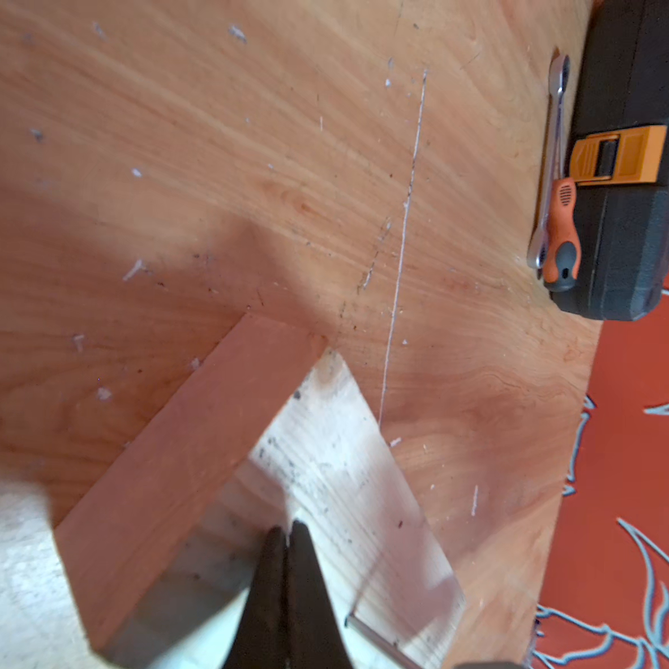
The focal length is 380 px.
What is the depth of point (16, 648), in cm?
9.5
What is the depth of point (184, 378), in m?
0.113
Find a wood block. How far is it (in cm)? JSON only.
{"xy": [261, 449], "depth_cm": 8.3}
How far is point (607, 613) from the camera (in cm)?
59.7
